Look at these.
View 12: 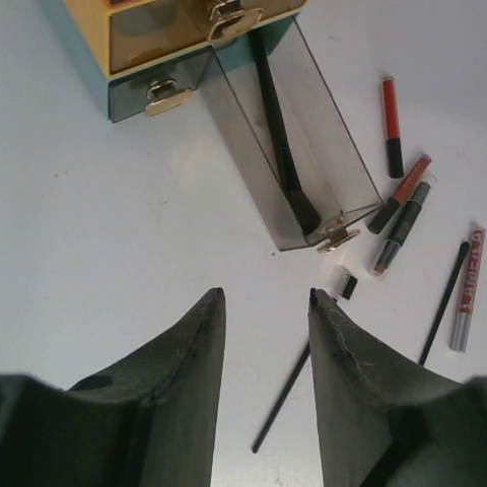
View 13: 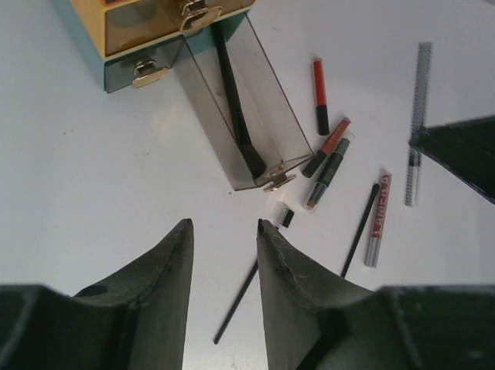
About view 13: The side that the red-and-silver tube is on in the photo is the right.
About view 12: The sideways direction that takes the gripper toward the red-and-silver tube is right.
